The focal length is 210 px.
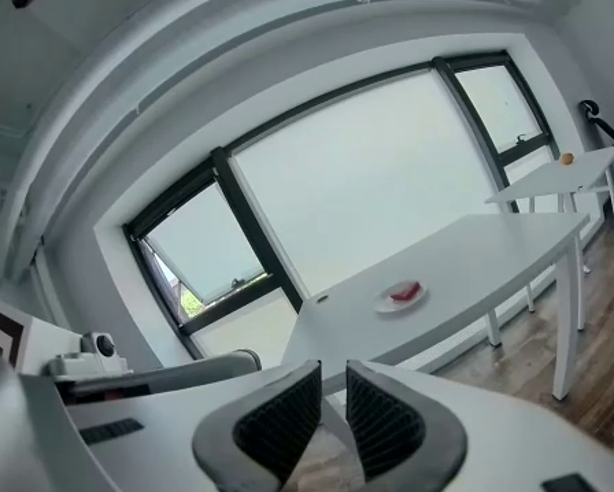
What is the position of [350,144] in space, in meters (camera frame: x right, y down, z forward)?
(0.255, -0.628, 1.191)

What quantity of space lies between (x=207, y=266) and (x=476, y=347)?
185.6 centimetres

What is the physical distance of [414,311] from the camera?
39.6 centimetres

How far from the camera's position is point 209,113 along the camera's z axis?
0.91m

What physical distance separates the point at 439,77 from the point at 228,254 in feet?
6.46

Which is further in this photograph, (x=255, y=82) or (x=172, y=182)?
(x=172, y=182)

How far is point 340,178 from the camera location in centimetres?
121.3

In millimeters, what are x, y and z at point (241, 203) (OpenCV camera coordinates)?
(-378, -245, 1180)

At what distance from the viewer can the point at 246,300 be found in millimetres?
1252

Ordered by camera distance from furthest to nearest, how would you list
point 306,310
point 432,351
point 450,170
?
point 450,170, point 432,351, point 306,310

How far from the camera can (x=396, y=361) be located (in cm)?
32.8

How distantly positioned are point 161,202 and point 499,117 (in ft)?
8.24

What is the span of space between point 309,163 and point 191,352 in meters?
1.50

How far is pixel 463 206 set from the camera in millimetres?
1154

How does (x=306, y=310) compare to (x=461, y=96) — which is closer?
(x=306, y=310)

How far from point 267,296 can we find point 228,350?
1.768 feet

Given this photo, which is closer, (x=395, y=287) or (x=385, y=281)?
(x=395, y=287)

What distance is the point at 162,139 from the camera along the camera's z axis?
36.79 inches

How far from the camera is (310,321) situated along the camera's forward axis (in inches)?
26.15

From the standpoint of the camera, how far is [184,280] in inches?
60.25

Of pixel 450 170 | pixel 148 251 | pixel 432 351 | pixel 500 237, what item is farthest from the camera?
pixel 148 251

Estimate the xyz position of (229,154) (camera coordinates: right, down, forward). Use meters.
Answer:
(-0.482, -0.563, 1.205)

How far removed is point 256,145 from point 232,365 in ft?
4.42
